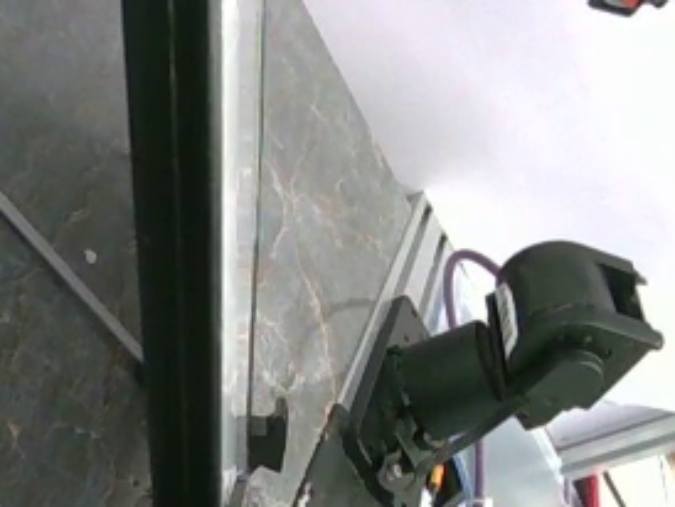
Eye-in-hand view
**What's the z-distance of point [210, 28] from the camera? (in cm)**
6.2 centimeters

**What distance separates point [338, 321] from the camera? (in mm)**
588 millimeters

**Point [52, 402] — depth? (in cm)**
32.0 centimeters

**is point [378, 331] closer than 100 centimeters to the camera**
Yes

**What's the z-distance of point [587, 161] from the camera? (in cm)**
84.1 centimeters

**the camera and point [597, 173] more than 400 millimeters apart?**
Yes

